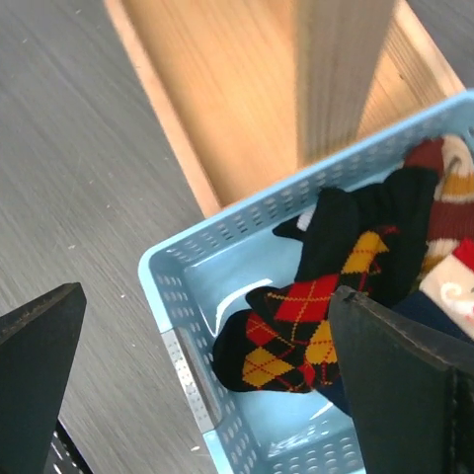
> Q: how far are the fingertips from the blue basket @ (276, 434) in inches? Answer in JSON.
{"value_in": 11.1}
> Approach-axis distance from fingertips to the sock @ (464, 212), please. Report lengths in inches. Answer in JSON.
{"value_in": 5.7}
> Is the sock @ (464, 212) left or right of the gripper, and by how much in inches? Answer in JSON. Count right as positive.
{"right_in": 7.8}
